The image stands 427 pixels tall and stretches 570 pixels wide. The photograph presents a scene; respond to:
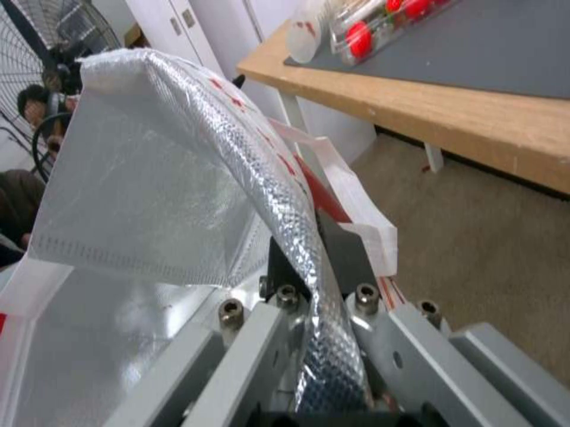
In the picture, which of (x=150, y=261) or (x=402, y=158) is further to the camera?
(x=402, y=158)

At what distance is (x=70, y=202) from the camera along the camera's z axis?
228mm

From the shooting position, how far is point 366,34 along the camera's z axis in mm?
362

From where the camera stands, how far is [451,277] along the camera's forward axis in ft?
3.087

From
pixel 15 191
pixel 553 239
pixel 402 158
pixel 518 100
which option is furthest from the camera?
pixel 15 191

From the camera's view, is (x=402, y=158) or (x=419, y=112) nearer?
(x=419, y=112)

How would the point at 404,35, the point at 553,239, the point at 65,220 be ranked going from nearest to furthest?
the point at 65,220 < the point at 404,35 < the point at 553,239

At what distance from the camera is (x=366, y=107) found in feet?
1.034

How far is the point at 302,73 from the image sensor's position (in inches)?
19.62

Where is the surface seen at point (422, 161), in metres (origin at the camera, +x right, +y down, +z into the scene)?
(0.636, -0.190, 1.327)

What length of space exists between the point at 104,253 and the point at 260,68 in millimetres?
539

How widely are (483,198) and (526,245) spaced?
20.8 centimetres

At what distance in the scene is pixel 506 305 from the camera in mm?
808

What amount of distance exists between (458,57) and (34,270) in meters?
0.400

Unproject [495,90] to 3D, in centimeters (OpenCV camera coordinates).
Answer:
(15.6, -7.0, 21.0)

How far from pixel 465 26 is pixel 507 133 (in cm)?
16.3

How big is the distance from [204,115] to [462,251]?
106.0 cm

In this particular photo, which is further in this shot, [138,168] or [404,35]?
[404,35]

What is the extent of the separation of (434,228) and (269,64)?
792 millimetres

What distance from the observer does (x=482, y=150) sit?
19.7 centimetres

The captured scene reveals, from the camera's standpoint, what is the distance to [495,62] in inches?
9.07

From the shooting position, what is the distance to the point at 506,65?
221mm

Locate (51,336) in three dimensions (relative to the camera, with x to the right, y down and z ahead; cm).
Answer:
(-19.5, 7.6, 23.8)
